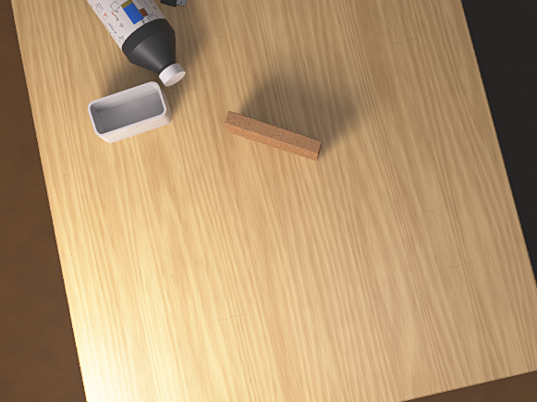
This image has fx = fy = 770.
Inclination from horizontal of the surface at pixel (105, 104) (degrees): 89
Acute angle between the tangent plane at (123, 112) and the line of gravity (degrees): 90
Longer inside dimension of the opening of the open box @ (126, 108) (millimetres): 86
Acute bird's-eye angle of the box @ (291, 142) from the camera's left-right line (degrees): 19
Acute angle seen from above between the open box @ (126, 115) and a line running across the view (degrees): 19
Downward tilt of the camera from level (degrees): 84
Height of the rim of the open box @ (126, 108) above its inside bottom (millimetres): 43
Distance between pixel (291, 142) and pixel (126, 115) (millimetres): 222
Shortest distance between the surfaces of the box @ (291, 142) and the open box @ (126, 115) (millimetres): 74
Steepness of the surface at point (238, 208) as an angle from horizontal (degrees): 0
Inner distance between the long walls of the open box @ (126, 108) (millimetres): 40
